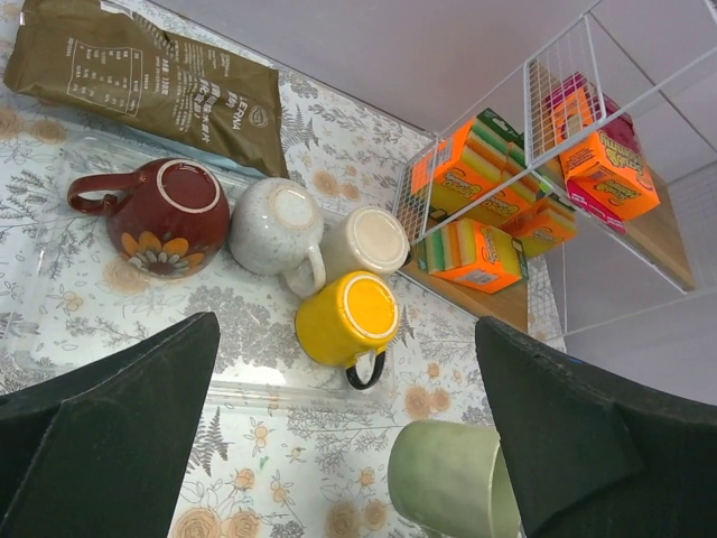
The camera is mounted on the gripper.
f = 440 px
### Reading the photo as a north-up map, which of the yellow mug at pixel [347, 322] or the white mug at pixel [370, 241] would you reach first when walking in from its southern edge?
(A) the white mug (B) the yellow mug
B

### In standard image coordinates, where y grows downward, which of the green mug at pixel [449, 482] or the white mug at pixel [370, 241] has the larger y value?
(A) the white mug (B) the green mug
B

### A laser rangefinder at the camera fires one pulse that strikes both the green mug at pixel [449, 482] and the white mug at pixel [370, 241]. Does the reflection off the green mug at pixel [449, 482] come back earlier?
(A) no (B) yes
B

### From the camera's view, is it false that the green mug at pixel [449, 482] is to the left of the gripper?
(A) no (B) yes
B

